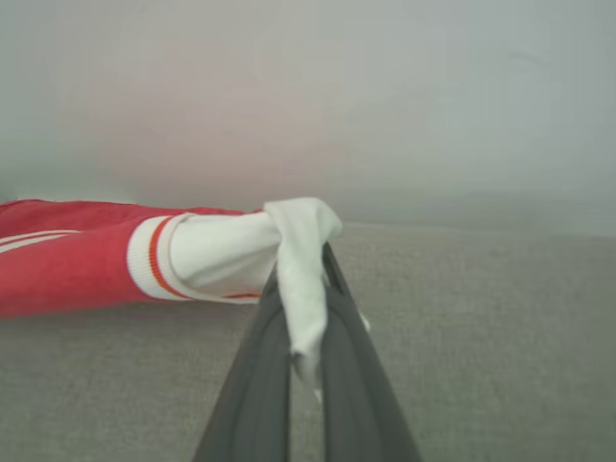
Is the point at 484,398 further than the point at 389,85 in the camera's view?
No

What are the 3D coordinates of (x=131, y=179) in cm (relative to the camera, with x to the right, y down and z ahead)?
(-24.3, -7.0, 42.1)

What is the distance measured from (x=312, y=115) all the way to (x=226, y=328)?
238 millimetres

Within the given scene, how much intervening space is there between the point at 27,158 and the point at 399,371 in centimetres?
53.0

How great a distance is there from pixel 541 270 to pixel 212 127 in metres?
0.345

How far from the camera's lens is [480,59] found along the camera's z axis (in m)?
0.279

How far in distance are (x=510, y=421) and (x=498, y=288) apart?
0.298 feet

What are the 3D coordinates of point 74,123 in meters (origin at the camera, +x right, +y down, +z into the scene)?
(-0.286, -0.132, 0.368)

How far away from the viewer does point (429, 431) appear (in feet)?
0.536

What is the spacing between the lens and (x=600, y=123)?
1.019 feet

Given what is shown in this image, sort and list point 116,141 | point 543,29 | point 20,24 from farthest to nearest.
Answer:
point 116,141 → point 20,24 → point 543,29

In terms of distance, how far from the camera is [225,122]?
35.1 cm

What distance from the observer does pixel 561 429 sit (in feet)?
0.534

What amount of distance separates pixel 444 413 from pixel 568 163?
335mm

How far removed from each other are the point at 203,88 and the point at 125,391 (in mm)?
283

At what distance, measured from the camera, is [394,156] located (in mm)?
365

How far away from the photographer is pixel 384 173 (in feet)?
1.258

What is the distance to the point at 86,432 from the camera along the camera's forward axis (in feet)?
0.536

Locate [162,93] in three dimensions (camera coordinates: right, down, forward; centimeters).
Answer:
(-15.7, -14.9, 33.0)

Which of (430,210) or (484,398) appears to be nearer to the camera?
(484,398)

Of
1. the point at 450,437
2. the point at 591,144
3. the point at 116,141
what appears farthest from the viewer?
the point at 116,141

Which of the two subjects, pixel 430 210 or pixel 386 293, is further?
pixel 430 210

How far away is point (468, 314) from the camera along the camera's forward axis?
0.211m
